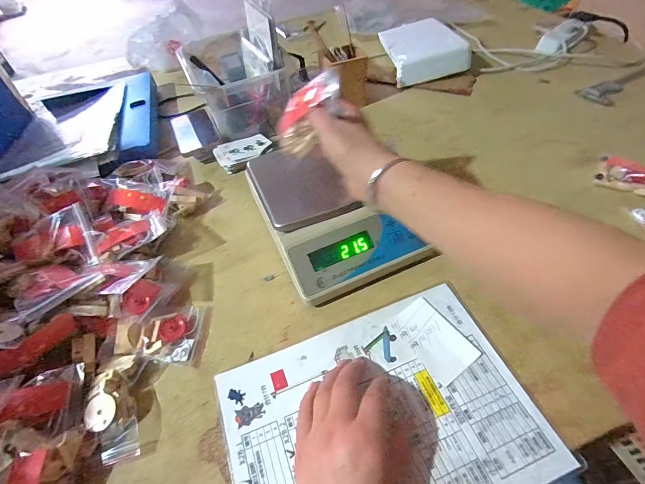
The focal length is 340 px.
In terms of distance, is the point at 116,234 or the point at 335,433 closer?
the point at 335,433

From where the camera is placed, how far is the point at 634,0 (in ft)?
4.429

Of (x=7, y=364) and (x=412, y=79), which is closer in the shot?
(x=7, y=364)

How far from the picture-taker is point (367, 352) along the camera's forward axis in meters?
0.387

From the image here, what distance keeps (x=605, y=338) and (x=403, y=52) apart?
2.291 ft

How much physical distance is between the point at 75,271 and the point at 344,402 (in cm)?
36.1

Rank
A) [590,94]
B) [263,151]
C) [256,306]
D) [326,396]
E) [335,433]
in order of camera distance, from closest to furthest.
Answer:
[335,433] < [326,396] < [256,306] < [263,151] < [590,94]

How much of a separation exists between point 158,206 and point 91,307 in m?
0.179

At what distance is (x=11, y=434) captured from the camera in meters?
0.315

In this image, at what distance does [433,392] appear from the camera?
0.353 m

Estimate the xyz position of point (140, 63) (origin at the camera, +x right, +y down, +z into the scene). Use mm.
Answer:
(-487, -477, 908)

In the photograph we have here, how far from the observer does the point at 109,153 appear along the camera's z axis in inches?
23.21

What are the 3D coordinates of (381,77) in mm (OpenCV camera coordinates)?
(138, -384, 792)

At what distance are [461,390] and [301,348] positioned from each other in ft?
0.580

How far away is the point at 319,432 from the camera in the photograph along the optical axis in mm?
299

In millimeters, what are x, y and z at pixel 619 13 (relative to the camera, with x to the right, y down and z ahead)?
(1228, -947, 1408)

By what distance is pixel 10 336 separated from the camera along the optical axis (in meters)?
0.346

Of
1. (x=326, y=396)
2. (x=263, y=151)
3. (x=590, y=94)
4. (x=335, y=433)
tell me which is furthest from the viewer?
(x=590, y=94)

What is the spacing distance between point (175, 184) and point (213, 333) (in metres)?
0.260

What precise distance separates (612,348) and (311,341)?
0.274 metres

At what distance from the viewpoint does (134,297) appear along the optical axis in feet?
1.332

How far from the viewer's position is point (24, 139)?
767 mm

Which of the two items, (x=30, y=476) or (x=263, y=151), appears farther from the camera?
(x=263, y=151)
